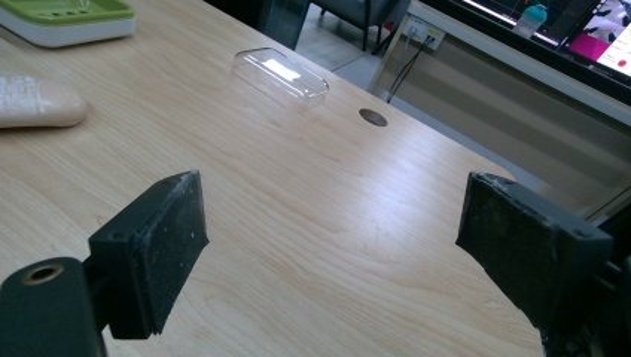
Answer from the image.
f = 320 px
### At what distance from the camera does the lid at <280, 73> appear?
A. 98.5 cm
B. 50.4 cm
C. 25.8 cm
B

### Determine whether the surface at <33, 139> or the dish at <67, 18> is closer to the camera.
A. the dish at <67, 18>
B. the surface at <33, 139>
B

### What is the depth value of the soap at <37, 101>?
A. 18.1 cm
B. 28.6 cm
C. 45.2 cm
B

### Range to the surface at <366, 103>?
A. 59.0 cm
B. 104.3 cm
A

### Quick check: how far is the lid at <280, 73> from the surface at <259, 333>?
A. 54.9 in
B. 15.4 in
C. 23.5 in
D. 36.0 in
B

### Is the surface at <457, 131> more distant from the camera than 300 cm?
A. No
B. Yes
A

